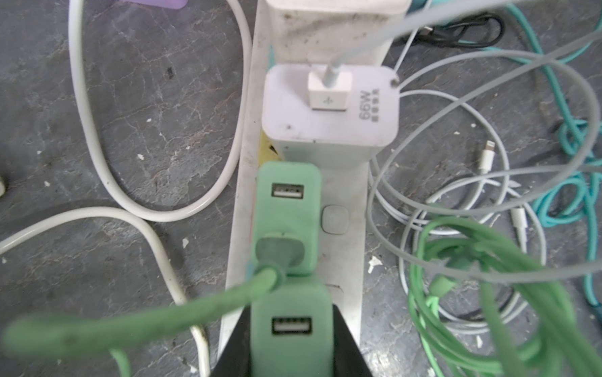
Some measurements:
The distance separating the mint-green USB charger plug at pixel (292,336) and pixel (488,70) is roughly 21.5 centimetres.
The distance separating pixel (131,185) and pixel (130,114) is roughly 5.1 centimetres.
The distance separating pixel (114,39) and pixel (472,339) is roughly 33.3 centimetres.
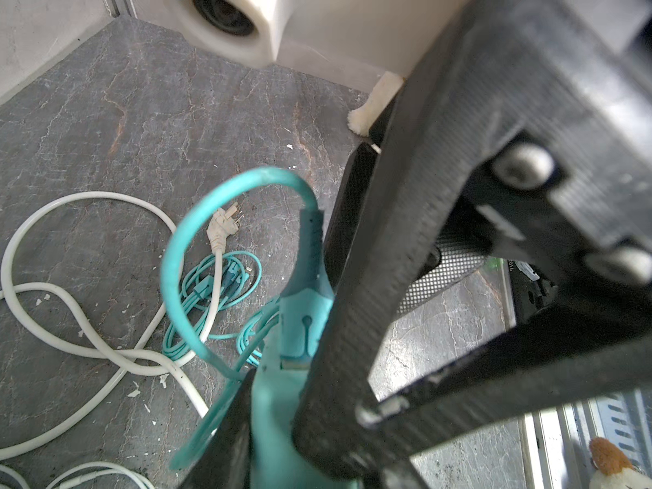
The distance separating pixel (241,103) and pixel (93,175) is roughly 23.1 centimetres.
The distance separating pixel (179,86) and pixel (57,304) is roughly 33.8 centimetres.
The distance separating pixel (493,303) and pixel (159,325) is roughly 38.7 centimetres.
